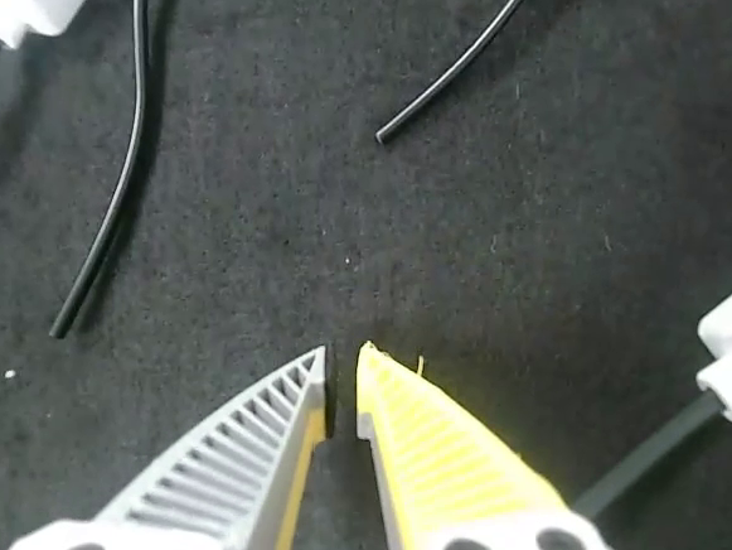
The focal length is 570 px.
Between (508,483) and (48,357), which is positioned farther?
(48,357)

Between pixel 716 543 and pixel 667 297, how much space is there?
5.3 cm

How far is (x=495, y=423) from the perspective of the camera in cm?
13.3

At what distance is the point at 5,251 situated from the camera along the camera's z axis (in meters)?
0.15

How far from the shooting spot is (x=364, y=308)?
14.0cm

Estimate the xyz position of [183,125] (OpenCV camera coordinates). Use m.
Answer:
(-0.049, -0.040, 0.152)

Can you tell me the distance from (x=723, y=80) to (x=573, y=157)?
40mm

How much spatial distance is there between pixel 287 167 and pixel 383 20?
0.05 meters

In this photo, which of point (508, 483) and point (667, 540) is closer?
point (508, 483)

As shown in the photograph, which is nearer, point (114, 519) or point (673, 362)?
point (114, 519)

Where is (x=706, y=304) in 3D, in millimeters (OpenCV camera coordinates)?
(77, 7, 131)

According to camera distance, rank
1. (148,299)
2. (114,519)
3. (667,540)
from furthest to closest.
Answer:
(148,299), (667,540), (114,519)

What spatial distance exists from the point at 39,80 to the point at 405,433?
14.1 centimetres

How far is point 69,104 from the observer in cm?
15.7

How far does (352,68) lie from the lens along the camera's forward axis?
0.488 feet

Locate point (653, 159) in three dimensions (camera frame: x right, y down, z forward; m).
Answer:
(0.068, -0.027, 0.137)

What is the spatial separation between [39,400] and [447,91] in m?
0.13

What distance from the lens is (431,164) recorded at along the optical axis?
0.469ft

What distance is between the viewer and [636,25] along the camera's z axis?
0.465ft

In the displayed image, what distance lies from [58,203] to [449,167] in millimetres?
104

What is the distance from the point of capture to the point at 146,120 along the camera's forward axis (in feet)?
0.50

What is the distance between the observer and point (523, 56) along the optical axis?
0.14 metres

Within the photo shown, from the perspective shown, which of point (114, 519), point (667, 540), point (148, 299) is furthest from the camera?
point (148, 299)
